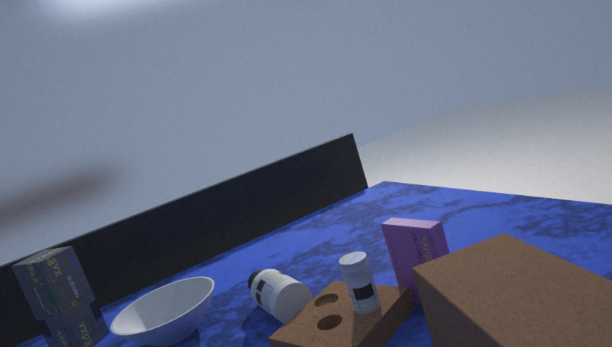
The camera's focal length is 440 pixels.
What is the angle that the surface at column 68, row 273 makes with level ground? about 90°
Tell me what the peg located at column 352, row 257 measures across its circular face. about 2.7 centimetres
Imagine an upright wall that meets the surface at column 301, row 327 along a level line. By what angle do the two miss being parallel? about 90°
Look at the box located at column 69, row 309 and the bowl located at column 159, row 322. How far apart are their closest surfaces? about 6.9 centimetres
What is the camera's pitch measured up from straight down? about 79°
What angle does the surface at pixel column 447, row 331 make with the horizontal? about 90°
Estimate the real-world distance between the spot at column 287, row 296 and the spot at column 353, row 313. about 8.3 centimetres
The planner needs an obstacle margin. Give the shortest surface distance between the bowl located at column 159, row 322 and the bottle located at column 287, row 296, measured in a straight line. about 4.1 centimetres
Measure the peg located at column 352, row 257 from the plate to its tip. about 5.1 centimetres
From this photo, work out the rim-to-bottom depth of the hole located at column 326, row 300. about 0.5 centimetres
